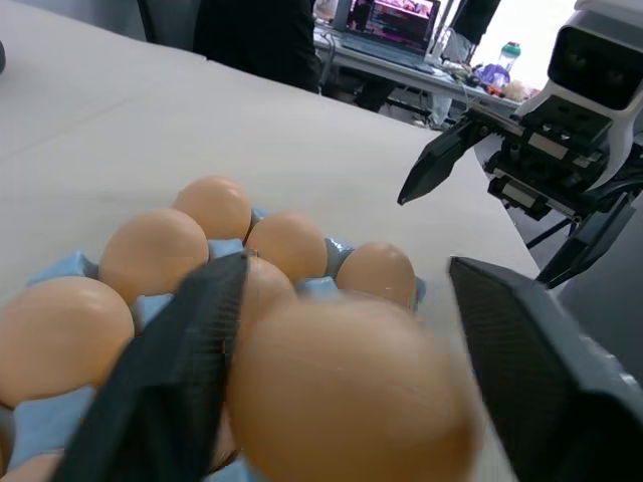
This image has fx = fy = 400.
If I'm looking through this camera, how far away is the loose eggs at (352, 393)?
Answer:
about 7.3 centimeters
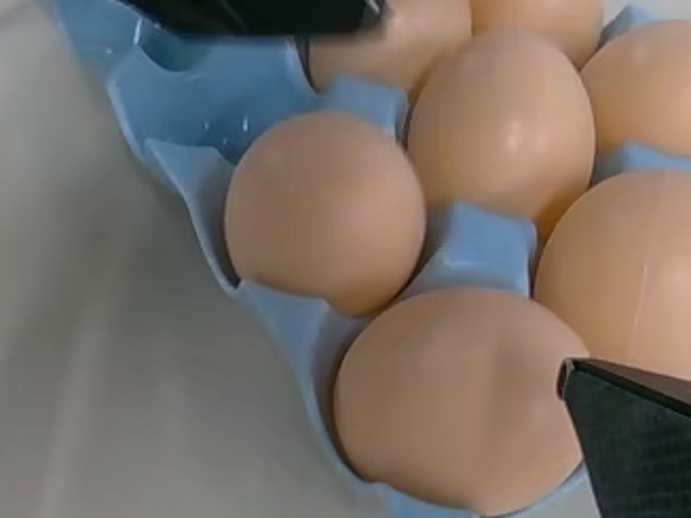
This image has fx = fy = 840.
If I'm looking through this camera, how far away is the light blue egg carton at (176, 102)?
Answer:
about 19.2 centimeters
